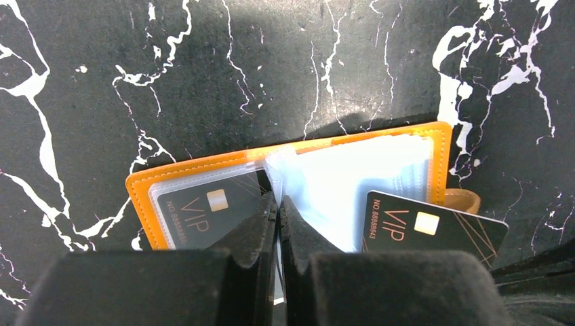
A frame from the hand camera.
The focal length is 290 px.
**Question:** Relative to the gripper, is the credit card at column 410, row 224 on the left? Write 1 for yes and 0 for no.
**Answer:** 0

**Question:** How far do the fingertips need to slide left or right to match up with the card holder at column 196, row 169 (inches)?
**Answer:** left: 1.5

